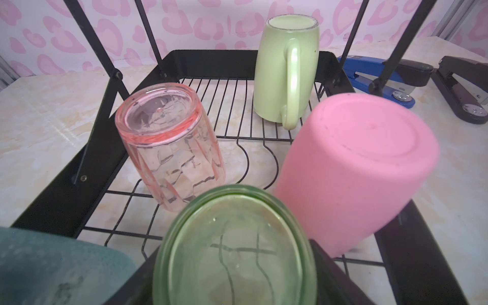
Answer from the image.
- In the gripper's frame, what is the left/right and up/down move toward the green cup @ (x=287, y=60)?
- Right by 2.2 inches, up by 3.5 inches
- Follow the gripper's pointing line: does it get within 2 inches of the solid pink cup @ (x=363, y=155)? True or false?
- False
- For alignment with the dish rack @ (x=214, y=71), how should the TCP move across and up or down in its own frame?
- Left by 1.6 inches, up by 2.8 inches
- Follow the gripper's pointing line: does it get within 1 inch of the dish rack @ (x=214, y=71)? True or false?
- False
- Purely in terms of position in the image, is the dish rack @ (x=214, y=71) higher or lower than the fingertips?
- Higher
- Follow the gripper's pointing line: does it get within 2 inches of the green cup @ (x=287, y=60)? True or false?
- False
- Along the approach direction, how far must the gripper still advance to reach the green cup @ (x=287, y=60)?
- 5.7 inches
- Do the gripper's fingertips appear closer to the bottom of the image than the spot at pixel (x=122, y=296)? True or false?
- False
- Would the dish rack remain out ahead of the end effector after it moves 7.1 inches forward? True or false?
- True
